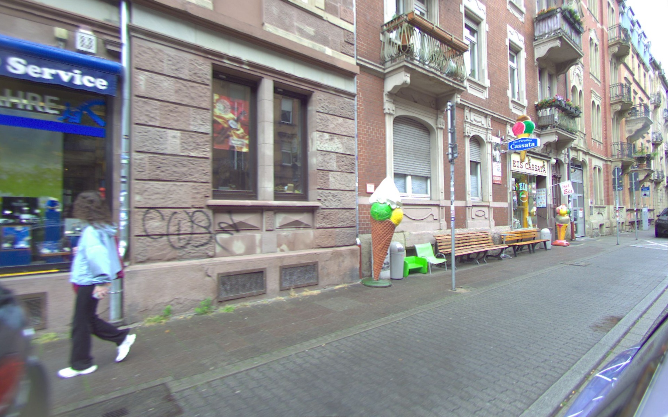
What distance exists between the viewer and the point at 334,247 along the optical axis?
655 cm

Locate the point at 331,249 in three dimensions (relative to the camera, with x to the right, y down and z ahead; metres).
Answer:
(0.03, 0.80, 6.45)

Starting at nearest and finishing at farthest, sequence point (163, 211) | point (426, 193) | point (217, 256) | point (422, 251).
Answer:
point (163, 211) < point (217, 256) < point (422, 251) < point (426, 193)

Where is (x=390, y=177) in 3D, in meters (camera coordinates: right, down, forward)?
(1.40, -0.60, 7.87)

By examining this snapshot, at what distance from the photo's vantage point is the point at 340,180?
671cm

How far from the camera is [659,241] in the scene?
15.4 metres

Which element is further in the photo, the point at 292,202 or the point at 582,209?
the point at 582,209

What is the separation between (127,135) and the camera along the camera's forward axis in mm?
4436

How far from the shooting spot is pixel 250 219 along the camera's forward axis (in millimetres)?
5463

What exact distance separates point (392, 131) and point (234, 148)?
386 cm

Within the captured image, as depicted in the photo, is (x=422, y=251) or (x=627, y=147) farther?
(x=627, y=147)

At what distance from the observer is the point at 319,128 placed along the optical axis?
6.38m

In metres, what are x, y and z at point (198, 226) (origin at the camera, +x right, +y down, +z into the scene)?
(-1.87, 0.30, 4.92)

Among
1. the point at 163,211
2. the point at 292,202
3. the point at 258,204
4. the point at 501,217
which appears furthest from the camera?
the point at 501,217

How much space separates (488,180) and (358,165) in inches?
228

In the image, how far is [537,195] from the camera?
1352 cm

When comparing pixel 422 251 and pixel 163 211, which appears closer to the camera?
pixel 163 211

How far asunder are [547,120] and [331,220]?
458 inches

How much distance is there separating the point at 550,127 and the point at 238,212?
14565 millimetres

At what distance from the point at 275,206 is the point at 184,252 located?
5.21 ft

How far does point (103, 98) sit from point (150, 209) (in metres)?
1.44

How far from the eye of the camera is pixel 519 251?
11.7 metres

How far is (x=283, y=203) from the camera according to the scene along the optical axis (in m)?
5.77
